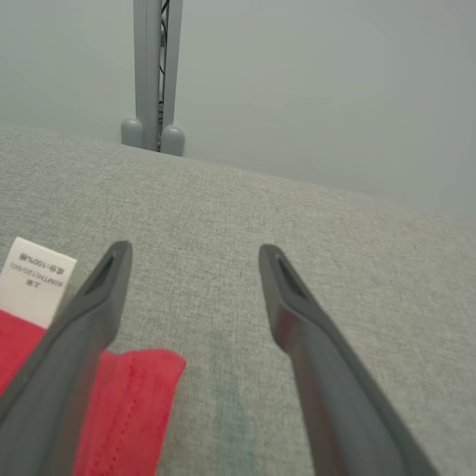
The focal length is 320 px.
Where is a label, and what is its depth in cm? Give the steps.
Pixel: (34, 281)
Edge pixels: (1, 270), (64, 295)
Size in the image = √((64 − 1)² + (295 − 270)²) = 68 px
True size ≈ 2.7 cm
Distance from the camera = focal length × true size / size in the image = 320 × 2.7 / 68 = 12.7 cm
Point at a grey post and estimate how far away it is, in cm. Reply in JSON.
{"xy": [151, 73], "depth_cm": 49.9}
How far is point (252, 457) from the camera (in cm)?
11.6
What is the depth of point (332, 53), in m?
0.429
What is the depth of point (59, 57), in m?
0.502
